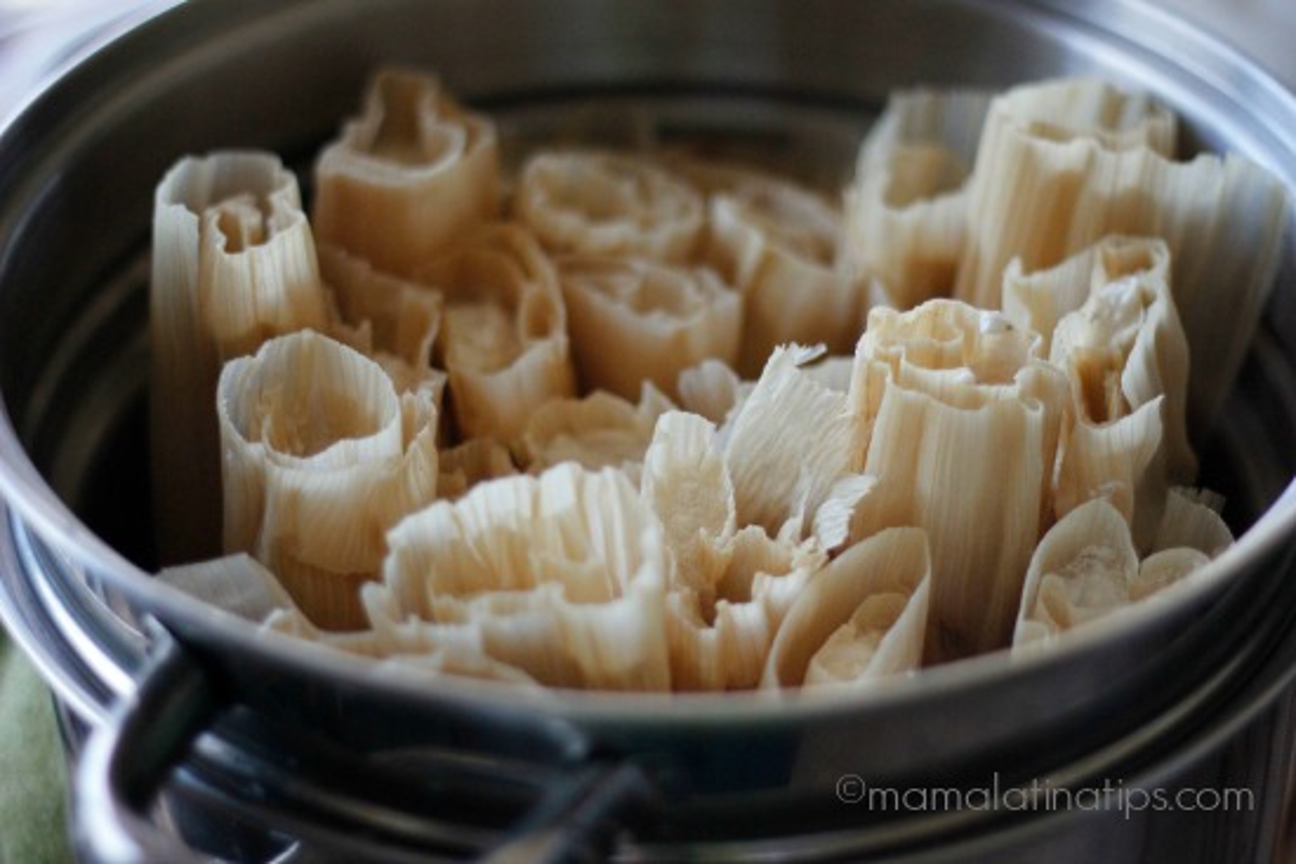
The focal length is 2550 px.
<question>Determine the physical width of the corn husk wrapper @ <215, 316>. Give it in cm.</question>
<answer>About 4.8 cm, judging by the image.</answer>
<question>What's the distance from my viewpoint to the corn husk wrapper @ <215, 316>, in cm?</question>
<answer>Its depth is about 69.0 cm.</answer>
